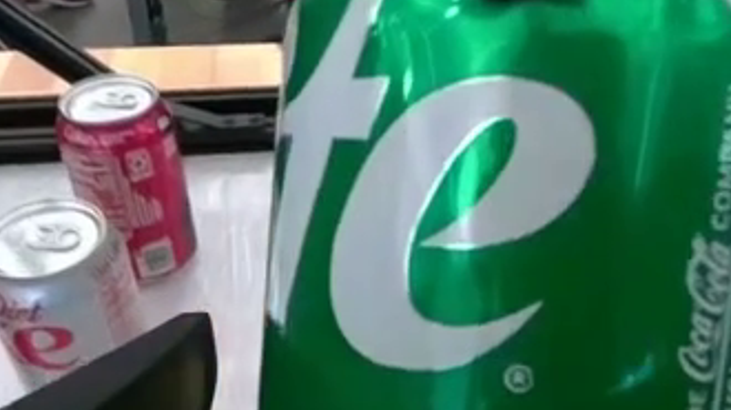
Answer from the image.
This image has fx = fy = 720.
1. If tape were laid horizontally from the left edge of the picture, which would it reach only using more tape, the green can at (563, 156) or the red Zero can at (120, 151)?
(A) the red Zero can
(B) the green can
(B) the green can
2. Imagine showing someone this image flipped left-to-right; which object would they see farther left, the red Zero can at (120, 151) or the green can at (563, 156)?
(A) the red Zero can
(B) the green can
(B) the green can
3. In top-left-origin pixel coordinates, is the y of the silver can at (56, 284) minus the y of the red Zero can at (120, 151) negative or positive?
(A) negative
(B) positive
(B) positive
